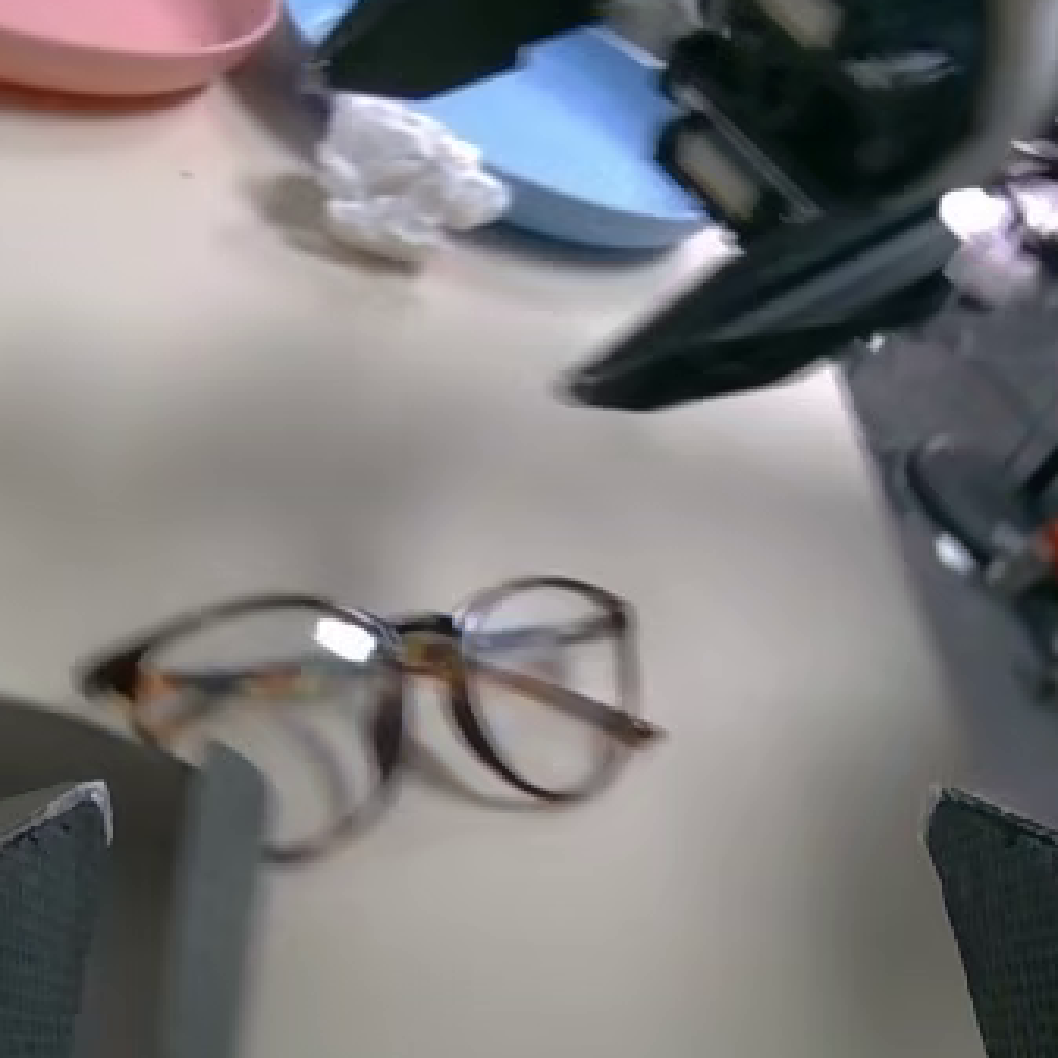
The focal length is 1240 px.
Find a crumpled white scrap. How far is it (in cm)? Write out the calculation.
Location: (397, 174)
Opposite edges: (318, 156), (495, 219)
Span in the image = sqrt((495 - 318)**2 + (219 - 156)**2) = 188 px
Actual span ~ 6.0 cm
Depth = focal length * actual span / span in the image = 1240 * 6.0 / 188 = 39.6 cm
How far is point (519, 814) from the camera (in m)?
0.26
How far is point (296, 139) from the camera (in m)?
0.43
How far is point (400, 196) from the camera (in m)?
0.39
